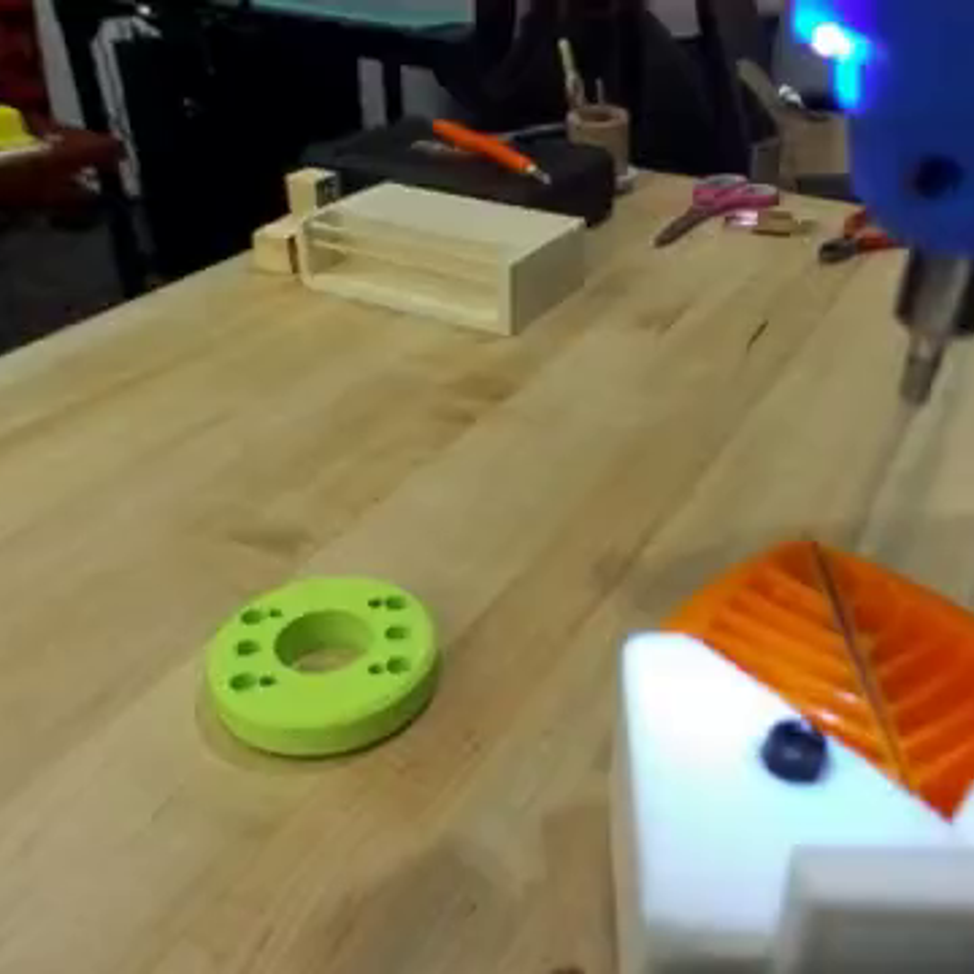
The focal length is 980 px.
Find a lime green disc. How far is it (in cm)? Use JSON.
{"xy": [323, 658], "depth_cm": 40.4}
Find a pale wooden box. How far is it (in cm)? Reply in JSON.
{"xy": [466, 261], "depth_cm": 68.3}
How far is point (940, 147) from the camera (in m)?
0.110
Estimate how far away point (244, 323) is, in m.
0.689
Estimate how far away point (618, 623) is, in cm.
43.1
